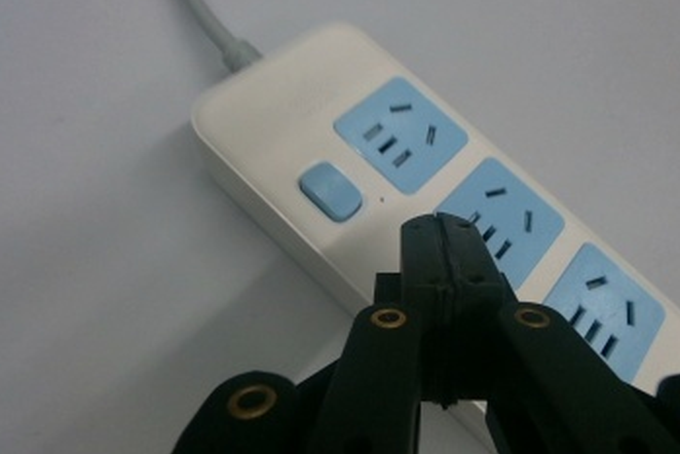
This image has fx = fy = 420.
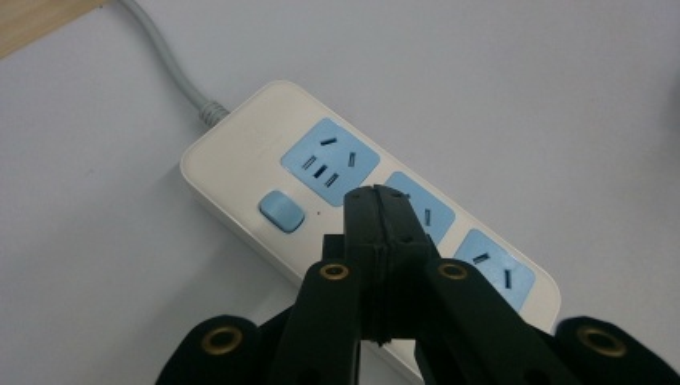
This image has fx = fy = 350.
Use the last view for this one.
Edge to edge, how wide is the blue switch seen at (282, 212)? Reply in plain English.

I'd put it at 0.5 inches.

